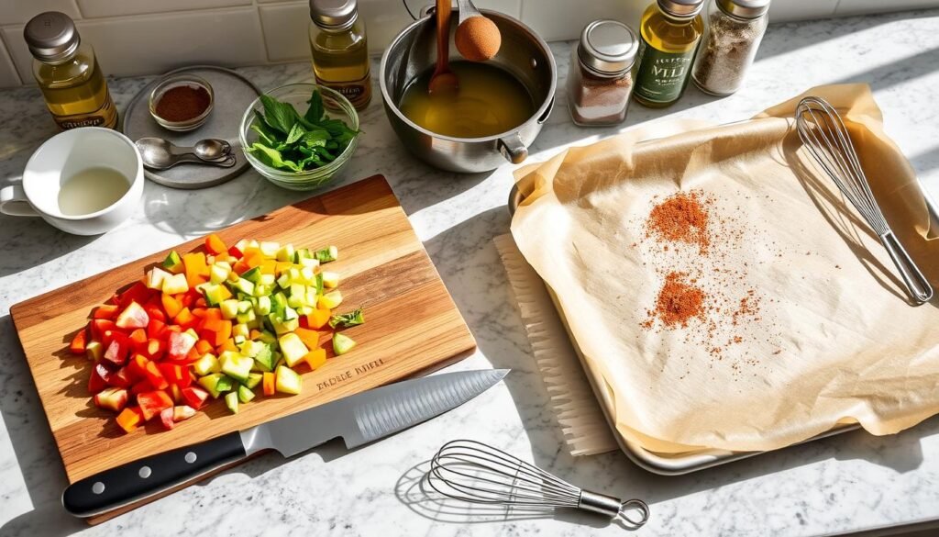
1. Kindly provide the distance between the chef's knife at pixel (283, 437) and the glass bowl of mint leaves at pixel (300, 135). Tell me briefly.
I get 262 millimeters.
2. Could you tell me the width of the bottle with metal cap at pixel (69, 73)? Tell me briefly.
Close to 52 millimeters.
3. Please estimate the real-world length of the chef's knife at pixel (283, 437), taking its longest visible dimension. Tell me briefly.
344 millimeters end to end.
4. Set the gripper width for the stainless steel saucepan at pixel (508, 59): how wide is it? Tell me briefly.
My estimate is 145 millimeters.
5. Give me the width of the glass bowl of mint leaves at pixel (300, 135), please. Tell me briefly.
Somewhere near 98 millimeters.
